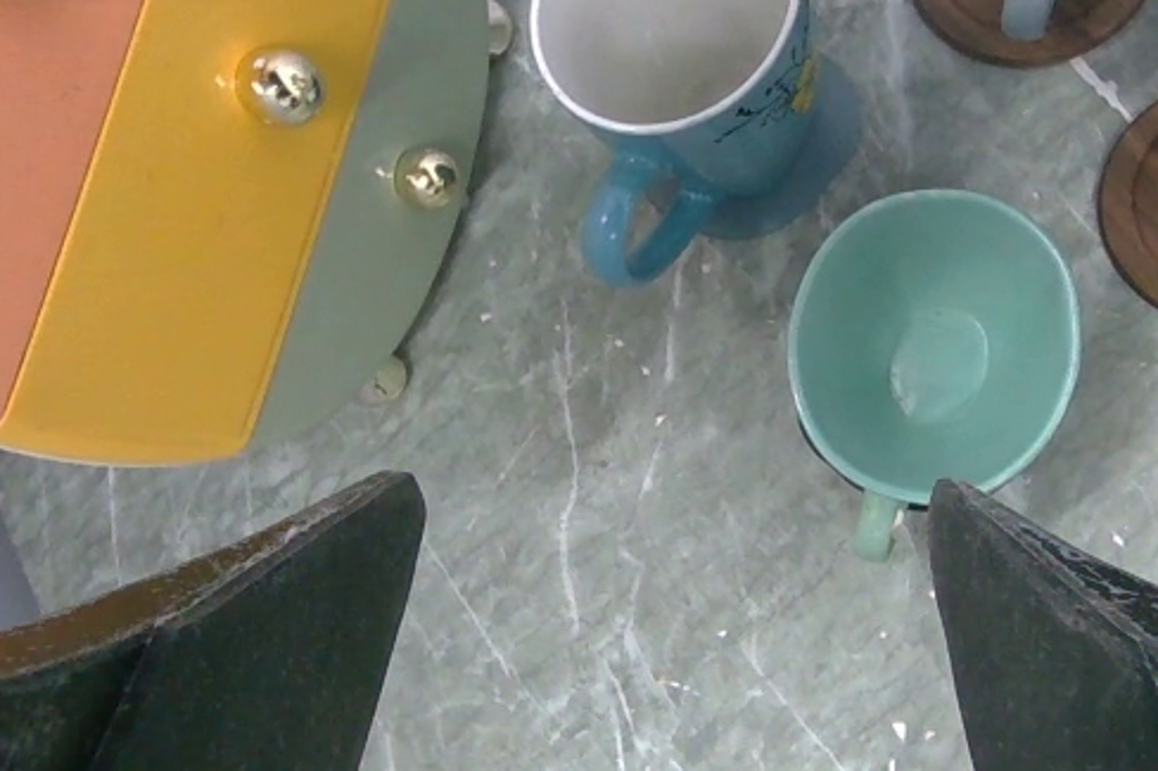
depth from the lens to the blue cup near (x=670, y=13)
31.3 cm
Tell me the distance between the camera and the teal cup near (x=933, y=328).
33.3 cm
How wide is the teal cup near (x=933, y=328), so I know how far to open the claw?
8.7 cm
